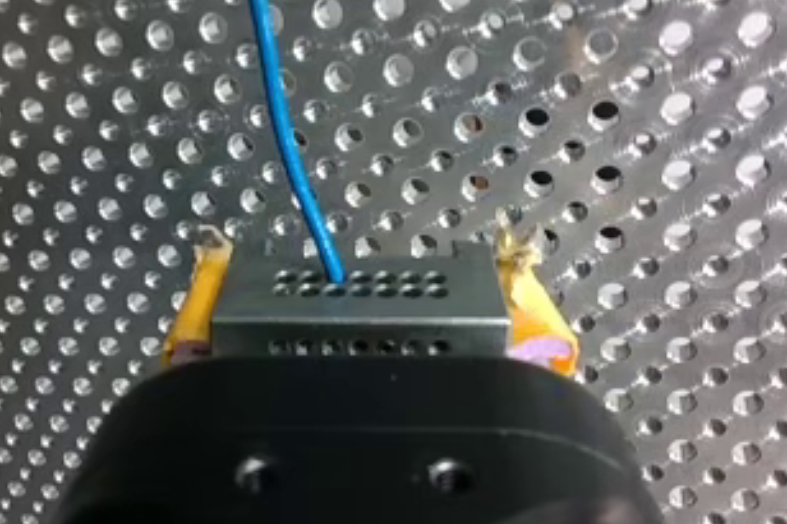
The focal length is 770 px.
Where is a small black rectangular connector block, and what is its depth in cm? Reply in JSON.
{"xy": [415, 305], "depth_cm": 10.8}
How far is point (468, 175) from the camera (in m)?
0.246
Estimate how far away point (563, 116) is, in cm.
23.0
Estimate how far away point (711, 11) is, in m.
0.209
